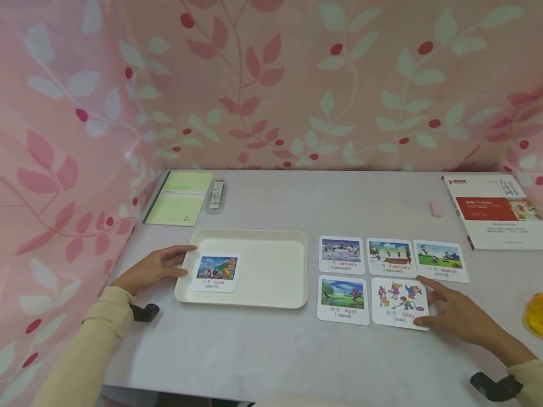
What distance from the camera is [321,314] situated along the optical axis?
51.8cm

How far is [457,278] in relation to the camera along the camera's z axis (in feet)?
1.784

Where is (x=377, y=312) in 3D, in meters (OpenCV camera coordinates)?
(0.206, 0.235, 0.513)

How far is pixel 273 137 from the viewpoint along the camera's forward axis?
69.2cm

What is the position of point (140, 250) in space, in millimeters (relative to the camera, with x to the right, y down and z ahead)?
(-316, 126, 640)

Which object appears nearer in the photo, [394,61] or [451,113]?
[394,61]

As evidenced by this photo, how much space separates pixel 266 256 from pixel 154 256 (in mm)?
240

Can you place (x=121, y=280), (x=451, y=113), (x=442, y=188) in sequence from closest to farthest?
1. (x=121, y=280)
2. (x=451, y=113)
3. (x=442, y=188)

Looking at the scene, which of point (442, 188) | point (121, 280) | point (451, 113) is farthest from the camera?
point (442, 188)

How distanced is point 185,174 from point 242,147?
0.212 meters

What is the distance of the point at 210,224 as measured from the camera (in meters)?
0.675

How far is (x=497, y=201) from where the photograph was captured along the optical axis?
641 mm

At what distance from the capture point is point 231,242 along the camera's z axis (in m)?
0.636

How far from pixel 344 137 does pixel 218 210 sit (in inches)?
15.34

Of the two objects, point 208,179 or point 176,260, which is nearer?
point 176,260

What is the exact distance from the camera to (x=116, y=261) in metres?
0.622

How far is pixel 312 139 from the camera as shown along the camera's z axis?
696mm

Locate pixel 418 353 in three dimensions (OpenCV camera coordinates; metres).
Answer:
(0.259, 0.294, 0.463)

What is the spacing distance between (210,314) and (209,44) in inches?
22.91

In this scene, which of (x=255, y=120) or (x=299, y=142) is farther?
(x=299, y=142)

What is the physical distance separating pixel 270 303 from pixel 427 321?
11.26 inches

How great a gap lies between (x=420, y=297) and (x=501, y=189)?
403 millimetres

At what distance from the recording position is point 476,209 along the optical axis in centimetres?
63.2
